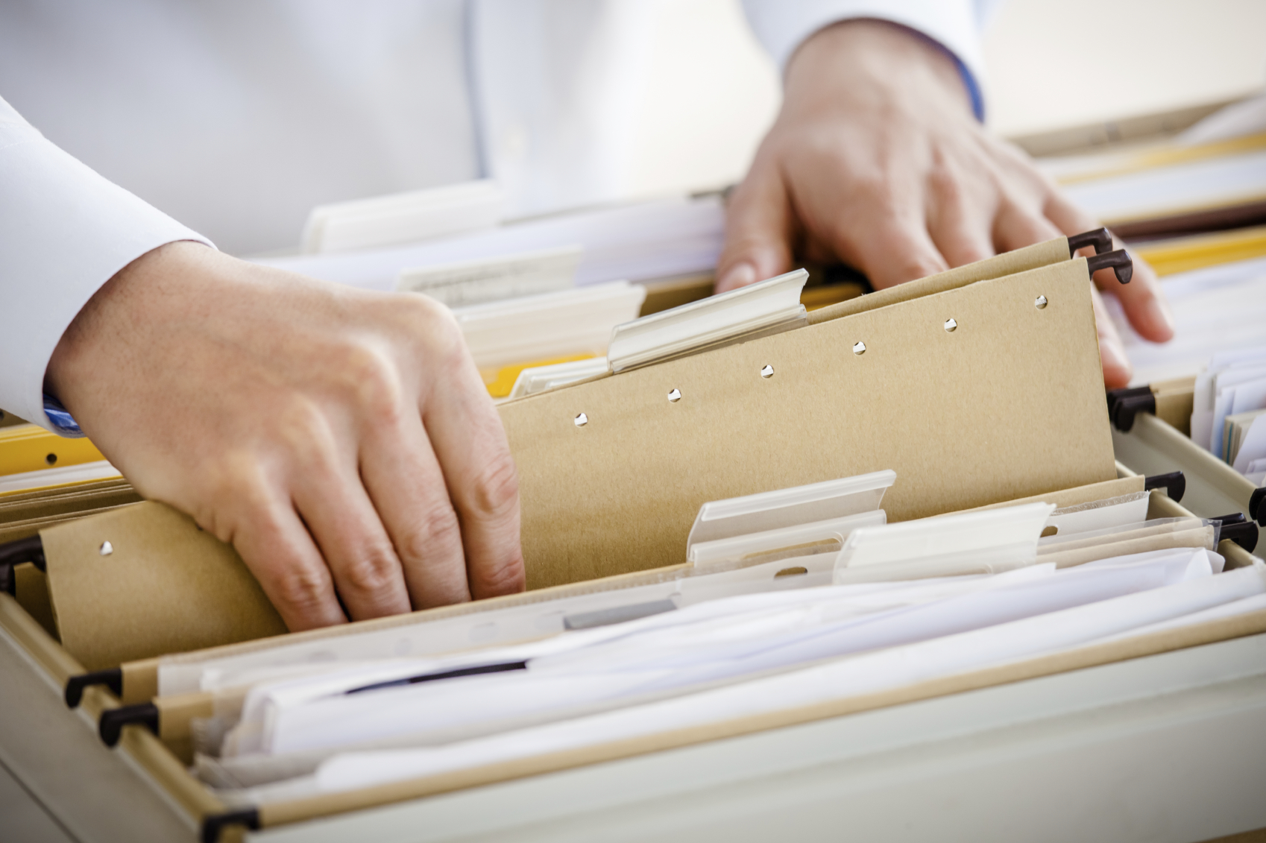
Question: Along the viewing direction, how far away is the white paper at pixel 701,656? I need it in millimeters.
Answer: It's roughly 338 mm from the lens.

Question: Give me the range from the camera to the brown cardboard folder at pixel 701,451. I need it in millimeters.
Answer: Around 387 mm.

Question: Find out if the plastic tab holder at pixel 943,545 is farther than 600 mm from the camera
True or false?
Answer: False

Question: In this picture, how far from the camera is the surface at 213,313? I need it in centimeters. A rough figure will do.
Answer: 38 cm from the camera.

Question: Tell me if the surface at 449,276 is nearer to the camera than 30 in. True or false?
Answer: True

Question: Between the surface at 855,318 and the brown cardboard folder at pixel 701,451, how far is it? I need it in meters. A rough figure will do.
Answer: Around 0.07 m, point to point.

